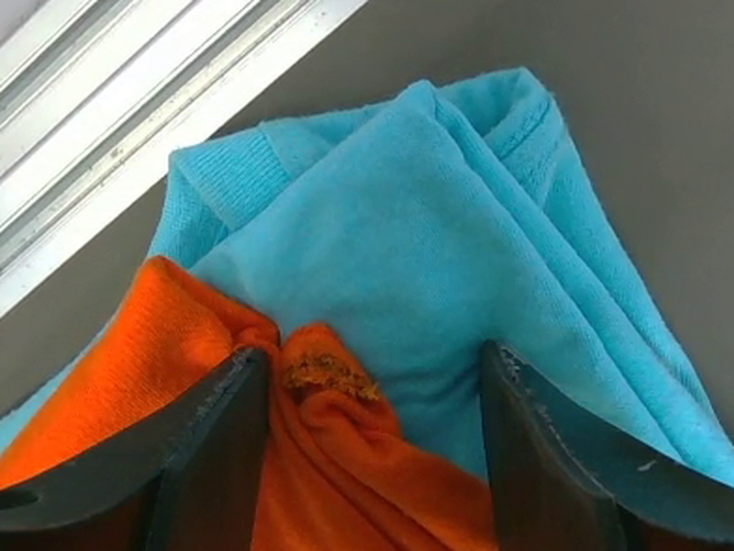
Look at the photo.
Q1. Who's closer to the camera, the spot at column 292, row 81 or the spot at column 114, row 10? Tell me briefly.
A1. The spot at column 292, row 81, I think.

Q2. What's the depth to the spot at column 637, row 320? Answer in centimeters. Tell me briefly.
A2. Approximately 14.3 centimetres.

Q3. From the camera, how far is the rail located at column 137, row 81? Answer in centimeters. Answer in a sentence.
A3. It's about 17.6 centimetres away.

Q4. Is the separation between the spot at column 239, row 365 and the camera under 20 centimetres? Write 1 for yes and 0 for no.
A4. 1

